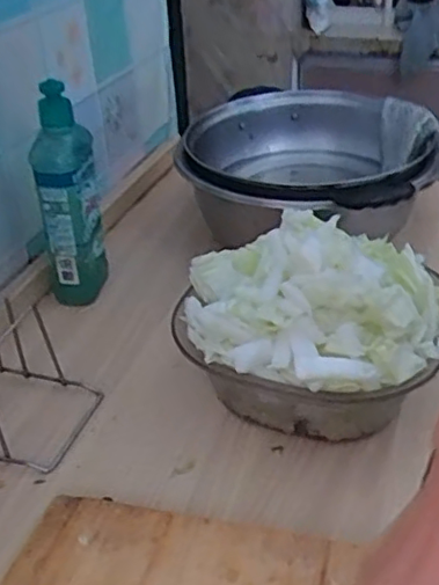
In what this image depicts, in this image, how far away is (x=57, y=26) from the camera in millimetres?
736

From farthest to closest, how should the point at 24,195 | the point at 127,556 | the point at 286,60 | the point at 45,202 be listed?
1. the point at 286,60
2. the point at 24,195
3. the point at 45,202
4. the point at 127,556

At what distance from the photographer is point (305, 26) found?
5.525 feet

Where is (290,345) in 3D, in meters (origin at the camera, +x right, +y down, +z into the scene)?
(0.050, 0.038, 0.497)

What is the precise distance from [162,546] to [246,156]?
0.527 meters

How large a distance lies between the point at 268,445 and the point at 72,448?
0.497 ft

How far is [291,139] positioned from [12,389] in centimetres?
45.8

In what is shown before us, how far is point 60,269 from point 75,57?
0.243 meters

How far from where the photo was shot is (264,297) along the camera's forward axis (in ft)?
1.680

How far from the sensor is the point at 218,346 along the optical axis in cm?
51.2

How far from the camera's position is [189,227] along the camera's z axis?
855mm

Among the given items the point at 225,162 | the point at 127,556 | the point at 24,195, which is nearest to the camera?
the point at 127,556

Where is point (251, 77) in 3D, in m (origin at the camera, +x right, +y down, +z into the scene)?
(0.076, -0.498, 1.667)

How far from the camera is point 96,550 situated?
43.7 centimetres

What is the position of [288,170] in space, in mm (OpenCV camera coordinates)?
(83, -144, 847)

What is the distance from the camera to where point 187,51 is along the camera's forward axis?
1635 millimetres

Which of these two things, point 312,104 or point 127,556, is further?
point 312,104

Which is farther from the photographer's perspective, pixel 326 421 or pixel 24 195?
pixel 24 195

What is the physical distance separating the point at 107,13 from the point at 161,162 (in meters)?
0.194

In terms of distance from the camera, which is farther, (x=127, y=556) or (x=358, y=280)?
(x=358, y=280)

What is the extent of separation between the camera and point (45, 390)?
0.607 metres

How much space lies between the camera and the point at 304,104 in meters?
0.874

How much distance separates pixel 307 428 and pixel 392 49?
1309mm
